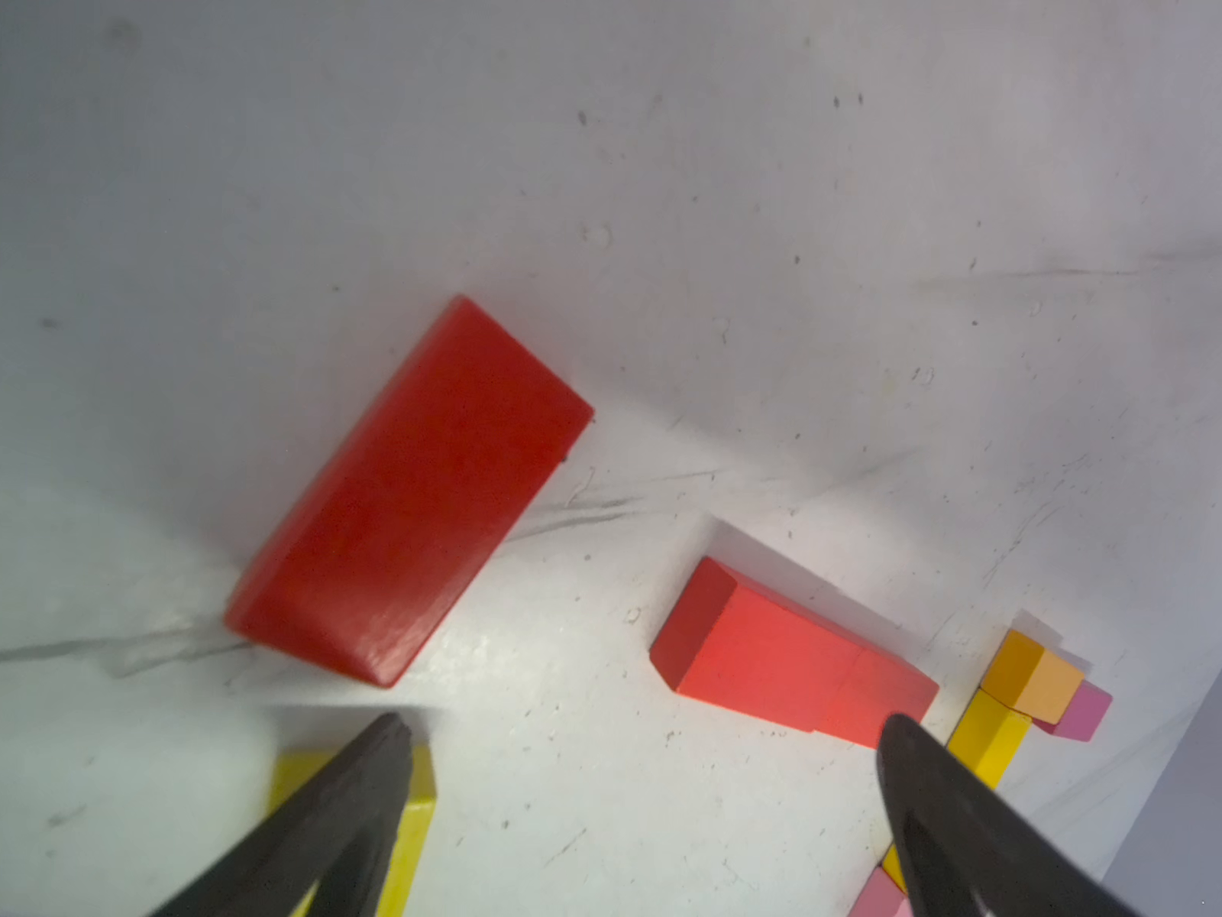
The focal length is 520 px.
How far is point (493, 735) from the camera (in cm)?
12.1
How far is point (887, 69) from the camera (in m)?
0.121
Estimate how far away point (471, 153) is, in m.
0.087
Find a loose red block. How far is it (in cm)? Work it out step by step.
Position in the image: (414, 493)
Edge pixels: (297, 657), (528, 351)
Apparent span = sqrt((528 - 297)^2 + (657 - 351)^2) = 383 px
Actual span: about 6.0 cm
Distance = focal length * actual span / apparent span = 520 * 6.0 / 383 = 8.1 cm
